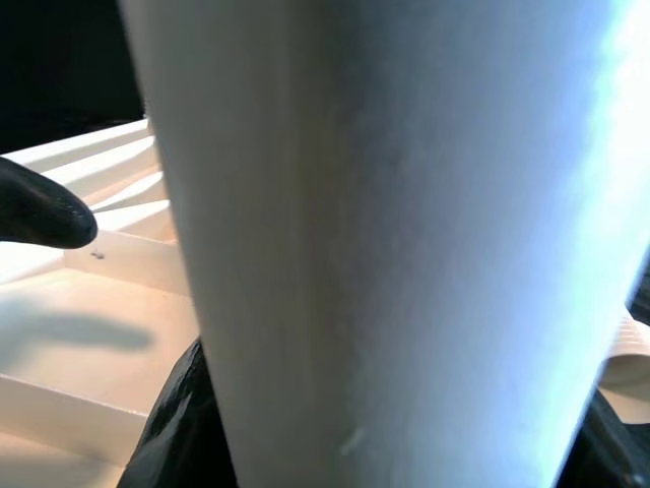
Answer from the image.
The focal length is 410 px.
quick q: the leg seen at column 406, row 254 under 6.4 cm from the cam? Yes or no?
yes
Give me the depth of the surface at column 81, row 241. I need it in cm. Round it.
13 cm
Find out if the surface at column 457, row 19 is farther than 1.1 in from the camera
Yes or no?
yes
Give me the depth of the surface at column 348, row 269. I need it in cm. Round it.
5 cm
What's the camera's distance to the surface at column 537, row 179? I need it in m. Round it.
0.04 m
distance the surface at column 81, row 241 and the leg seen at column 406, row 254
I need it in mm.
123 mm
